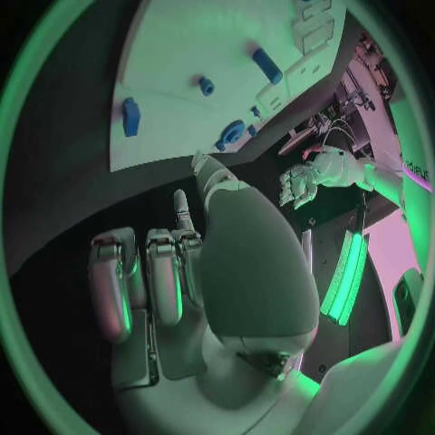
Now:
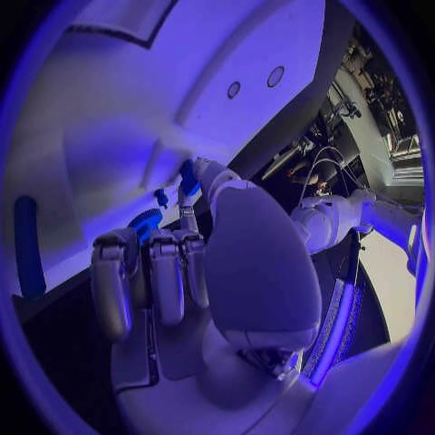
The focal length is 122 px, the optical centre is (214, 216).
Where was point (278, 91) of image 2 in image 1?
[314, 75]
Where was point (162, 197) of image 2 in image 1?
[257, 111]
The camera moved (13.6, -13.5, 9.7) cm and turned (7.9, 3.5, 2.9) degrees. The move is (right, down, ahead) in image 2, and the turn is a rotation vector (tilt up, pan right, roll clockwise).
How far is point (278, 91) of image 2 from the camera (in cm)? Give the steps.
Same point in image 1: (314, 75)
Lens distortion: too large to triangulate
Depth by eye ≈ 10.3 cm
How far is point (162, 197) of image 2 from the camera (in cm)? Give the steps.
Same point in image 1: (257, 111)
Lens distortion: too large to triangulate
Depth by eye ≈ 14.6 cm
